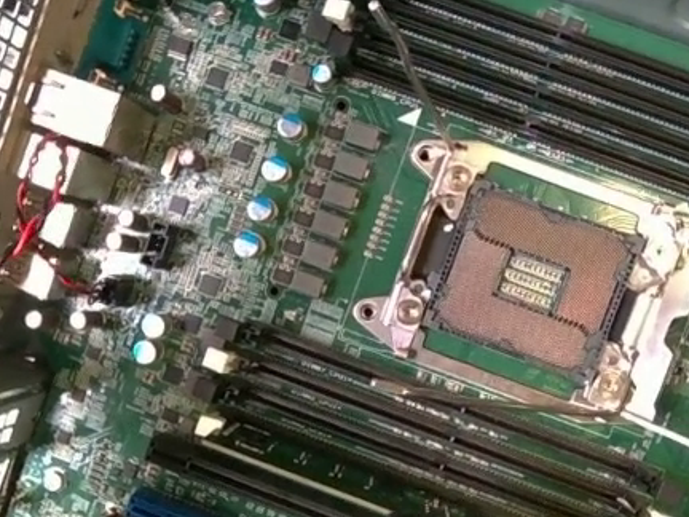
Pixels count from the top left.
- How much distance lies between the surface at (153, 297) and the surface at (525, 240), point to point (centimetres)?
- roughly 12.7 centimetres
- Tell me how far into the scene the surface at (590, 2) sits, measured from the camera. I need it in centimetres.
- Maybe 20.5 centimetres.
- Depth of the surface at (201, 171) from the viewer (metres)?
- 0.218 metres from the camera.
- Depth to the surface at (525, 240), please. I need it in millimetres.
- Somewhere near 205 millimetres.
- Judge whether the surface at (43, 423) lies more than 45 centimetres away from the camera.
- no
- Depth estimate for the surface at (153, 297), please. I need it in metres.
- That's 0.218 metres.
